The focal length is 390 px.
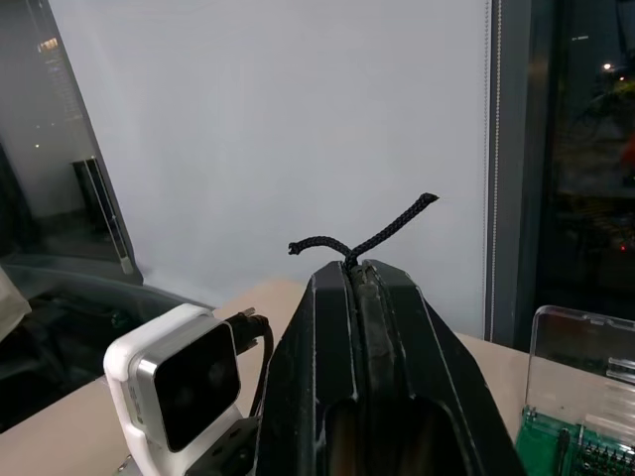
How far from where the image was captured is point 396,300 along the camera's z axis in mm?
73

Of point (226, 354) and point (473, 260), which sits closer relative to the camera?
point (226, 354)

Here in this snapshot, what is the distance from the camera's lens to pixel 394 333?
67mm

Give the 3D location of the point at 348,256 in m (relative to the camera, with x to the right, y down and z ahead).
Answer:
(0.010, 0.006, 0.115)

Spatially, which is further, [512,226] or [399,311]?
[512,226]

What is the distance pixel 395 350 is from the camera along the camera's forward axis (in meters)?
0.07

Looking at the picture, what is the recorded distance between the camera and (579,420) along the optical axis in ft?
1.25

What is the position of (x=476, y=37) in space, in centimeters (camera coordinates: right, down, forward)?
(23.2, -28.5, 54.9)

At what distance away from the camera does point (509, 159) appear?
0.58 meters

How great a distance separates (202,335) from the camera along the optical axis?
16.9 centimetres

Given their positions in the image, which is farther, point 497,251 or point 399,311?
point 497,251

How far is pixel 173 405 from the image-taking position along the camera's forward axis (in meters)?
0.15

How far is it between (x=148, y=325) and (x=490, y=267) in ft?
1.92

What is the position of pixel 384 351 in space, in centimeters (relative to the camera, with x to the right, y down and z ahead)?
(1.2, 1.9, 6.6)

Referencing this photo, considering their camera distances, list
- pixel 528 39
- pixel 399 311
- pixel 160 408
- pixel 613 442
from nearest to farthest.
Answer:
1. pixel 399 311
2. pixel 160 408
3. pixel 613 442
4. pixel 528 39

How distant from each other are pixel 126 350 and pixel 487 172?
1.918 ft

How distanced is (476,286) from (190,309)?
0.63 meters

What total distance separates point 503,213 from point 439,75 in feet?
0.77

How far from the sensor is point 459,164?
2.082 ft

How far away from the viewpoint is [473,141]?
1.994ft

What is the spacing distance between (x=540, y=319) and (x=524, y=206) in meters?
0.31

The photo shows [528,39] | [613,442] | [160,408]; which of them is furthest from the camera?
[528,39]
